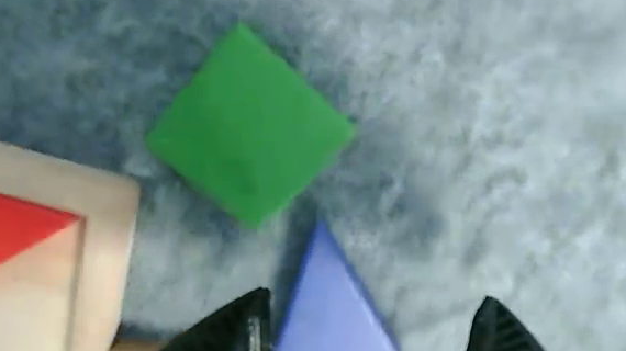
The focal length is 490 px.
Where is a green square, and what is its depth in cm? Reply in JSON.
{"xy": [249, 134], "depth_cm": 11.2}
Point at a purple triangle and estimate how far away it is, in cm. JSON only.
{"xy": [334, 343], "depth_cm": 13.9}
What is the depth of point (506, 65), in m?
0.12
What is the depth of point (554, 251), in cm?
13.1
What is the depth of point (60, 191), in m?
0.12
